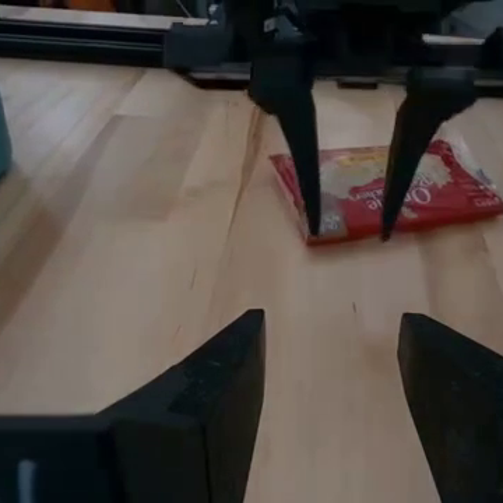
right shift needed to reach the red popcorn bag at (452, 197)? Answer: yes
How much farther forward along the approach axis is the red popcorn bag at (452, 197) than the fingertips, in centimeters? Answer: Looking down the gripper's axis, the fingertips are behind the red popcorn bag at (452, 197) by 24 cm.
